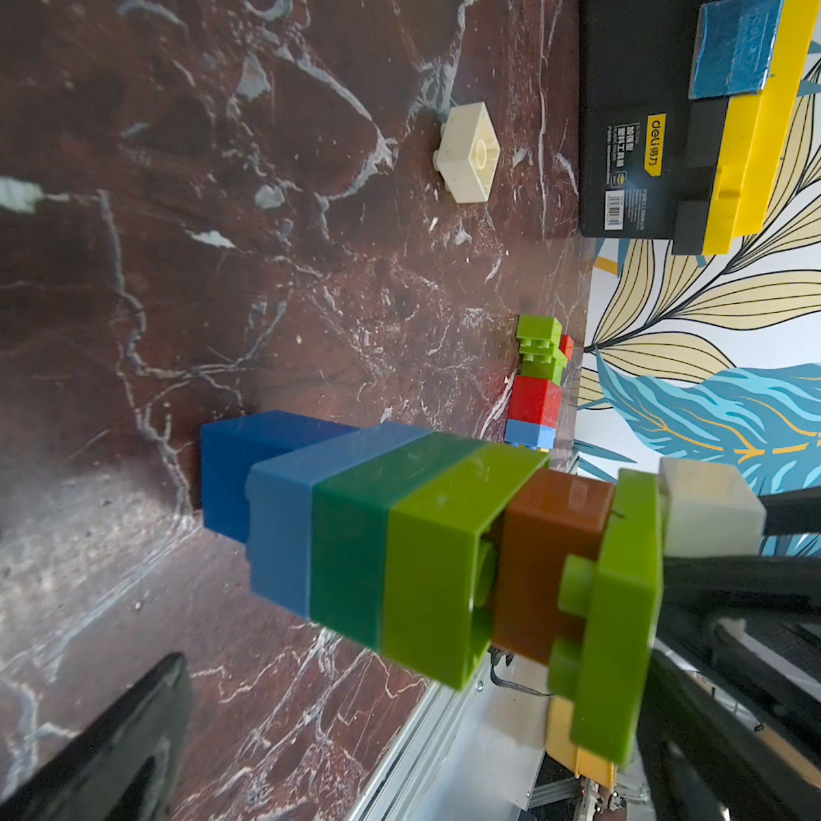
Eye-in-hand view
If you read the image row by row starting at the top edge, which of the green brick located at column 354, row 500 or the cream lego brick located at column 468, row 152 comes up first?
the cream lego brick
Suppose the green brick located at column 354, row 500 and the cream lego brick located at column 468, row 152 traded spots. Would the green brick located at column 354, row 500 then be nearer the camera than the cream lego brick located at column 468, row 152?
no
